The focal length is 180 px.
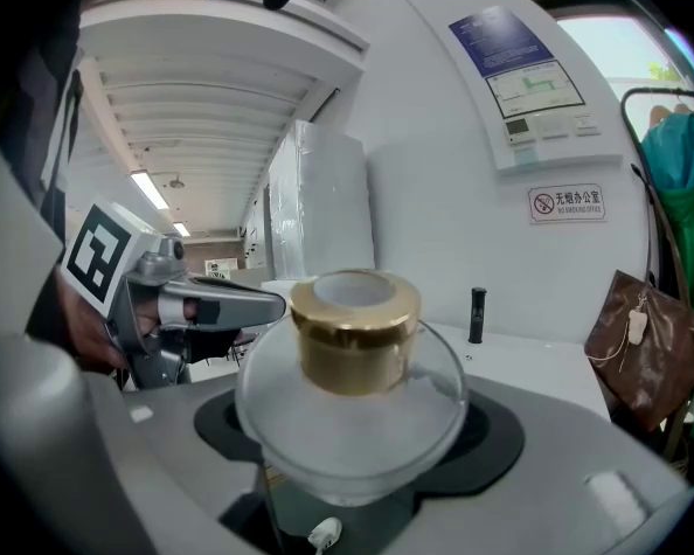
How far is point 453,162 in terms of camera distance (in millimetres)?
534

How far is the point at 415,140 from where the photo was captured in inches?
25.07

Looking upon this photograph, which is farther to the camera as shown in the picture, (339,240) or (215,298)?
(339,240)

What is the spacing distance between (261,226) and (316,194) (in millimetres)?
575

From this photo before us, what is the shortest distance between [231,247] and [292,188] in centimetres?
487.8

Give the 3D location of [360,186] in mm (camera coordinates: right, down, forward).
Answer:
(61, -432, 779)

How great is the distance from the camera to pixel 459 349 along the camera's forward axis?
17.73 inches

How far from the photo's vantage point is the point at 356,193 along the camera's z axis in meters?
0.766

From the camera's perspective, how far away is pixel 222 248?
4.294 metres

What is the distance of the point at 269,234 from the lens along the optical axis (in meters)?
0.989

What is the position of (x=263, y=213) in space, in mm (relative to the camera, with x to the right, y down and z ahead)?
(-503, -388, 976)

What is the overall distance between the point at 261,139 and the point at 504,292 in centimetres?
265.3

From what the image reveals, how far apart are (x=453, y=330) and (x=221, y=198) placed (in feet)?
13.543

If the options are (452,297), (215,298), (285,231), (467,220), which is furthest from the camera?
(285,231)

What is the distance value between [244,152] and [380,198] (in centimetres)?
224.2

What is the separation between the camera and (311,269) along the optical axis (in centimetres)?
63.5

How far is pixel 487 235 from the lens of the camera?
0.487 m

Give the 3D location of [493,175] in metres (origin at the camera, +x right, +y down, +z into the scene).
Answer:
(0.488, -0.347, 0.437)

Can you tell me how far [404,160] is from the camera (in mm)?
695

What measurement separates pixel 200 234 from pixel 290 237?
478.9 centimetres

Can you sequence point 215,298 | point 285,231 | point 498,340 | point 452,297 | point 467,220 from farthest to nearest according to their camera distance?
point 285,231
point 452,297
point 467,220
point 498,340
point 215,298

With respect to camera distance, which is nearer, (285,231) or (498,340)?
(498,340)

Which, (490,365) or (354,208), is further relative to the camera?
(354,208)
